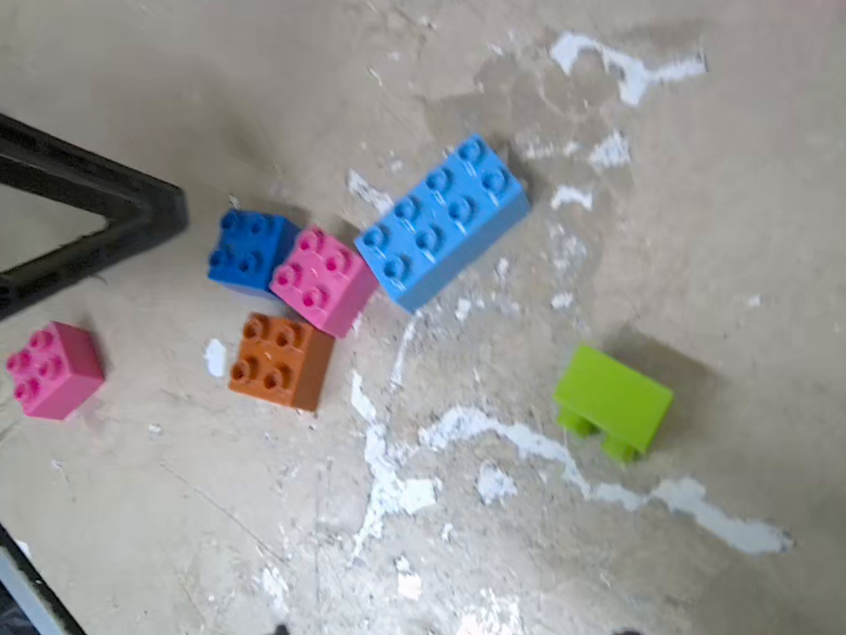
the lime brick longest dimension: 3.1 centimeters
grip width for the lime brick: 2.2 centimeters
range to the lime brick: 17.6 centimeters
